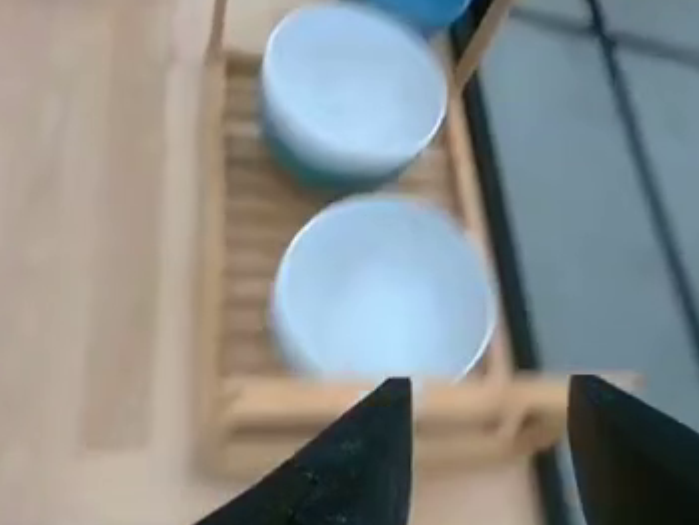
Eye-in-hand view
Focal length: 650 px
Q1. Estimate the real-world distance between point (x=175, y=5) and point (x=443, y=241). No need to be exact.
A1. About 374 mm.

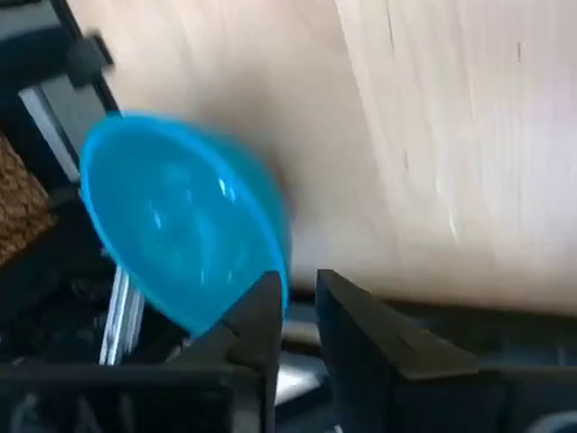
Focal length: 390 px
Q2. Estimate the real-world distance between point (x=346, y=132) and point (x=439, y=173). No need to be exact.
A2. About 51 mm.

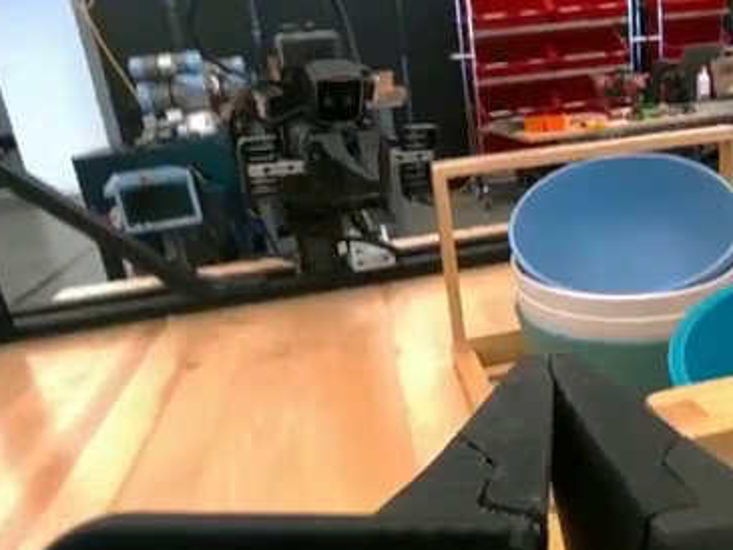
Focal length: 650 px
Q3. Estimate the real-world distance between point (x=227, y=207) and point (x=515, y=474). No need to be exact.
A3. About 2954 mm.

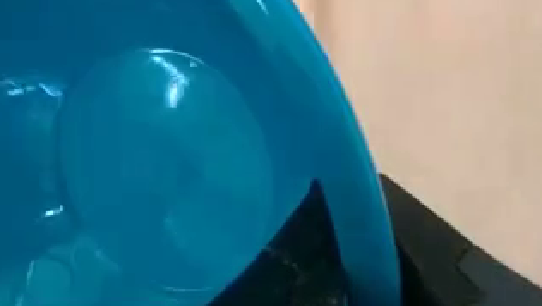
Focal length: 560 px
Q4. Estimate the real-world distance between point (x=376, y=7) and point (x=194, y=114). No need to be exact.
A4. About 153 mm.

